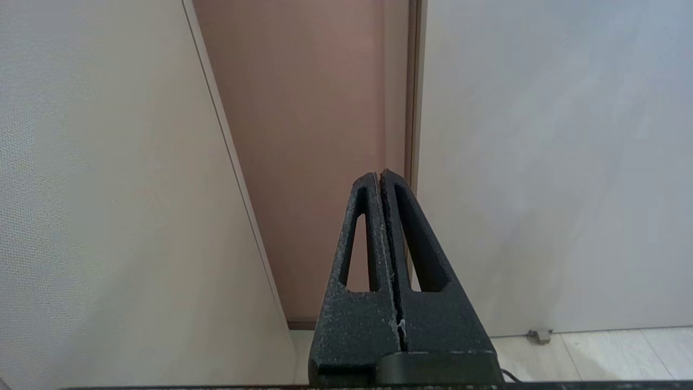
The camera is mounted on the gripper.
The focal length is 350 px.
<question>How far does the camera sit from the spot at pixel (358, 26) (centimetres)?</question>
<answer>51.6 centimetres</answer>
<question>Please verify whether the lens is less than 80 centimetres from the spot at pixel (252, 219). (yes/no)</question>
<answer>yes</answer>
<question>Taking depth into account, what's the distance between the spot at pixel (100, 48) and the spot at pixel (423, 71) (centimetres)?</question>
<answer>35.9 centimetres</answer>
